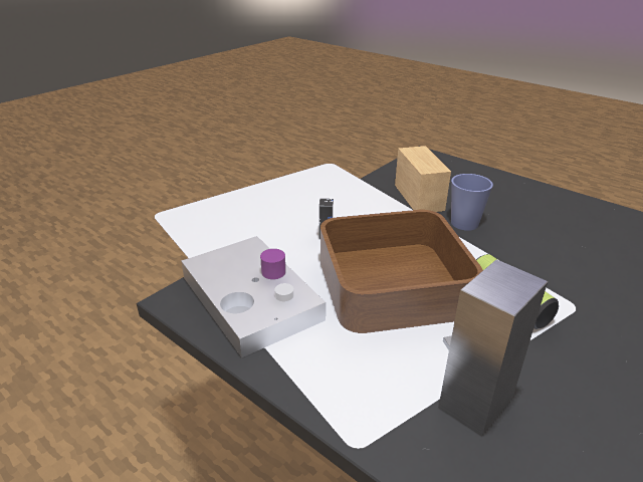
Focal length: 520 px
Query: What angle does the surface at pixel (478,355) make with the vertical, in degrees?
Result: about 0 deg
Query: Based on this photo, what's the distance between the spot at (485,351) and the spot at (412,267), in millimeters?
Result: about 336 mm
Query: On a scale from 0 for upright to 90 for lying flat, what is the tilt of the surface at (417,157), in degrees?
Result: about 90 deg
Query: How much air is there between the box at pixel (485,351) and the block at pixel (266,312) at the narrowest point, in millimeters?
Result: about 206 mm
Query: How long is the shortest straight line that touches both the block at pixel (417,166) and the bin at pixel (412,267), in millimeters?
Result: about 108 mm
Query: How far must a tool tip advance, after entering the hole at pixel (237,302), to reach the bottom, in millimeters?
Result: about 27 mm
